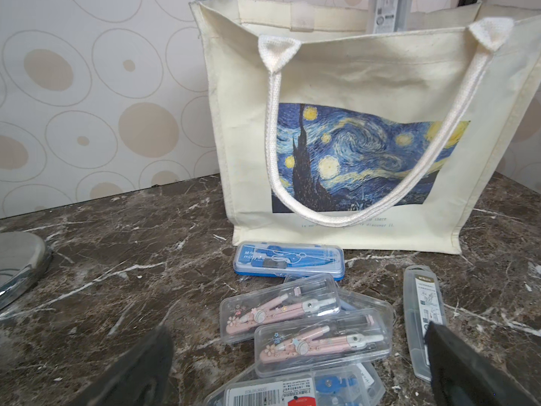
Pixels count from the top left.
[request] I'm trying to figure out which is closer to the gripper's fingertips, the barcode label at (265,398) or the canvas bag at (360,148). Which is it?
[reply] the barcode label
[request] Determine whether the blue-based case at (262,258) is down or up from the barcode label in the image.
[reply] up
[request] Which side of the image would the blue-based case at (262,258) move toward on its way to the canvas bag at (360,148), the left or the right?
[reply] right
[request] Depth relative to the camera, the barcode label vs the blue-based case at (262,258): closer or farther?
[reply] closer
